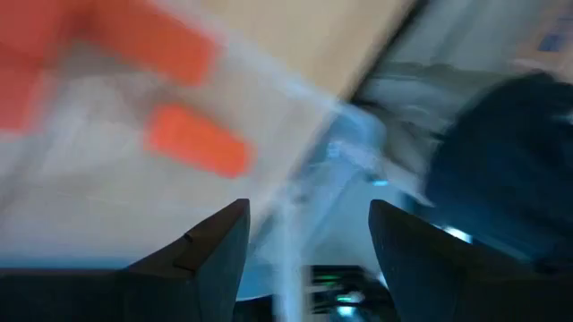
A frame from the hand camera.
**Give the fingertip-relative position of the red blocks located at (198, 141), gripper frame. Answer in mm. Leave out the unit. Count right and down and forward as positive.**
[-73, -1, 98]

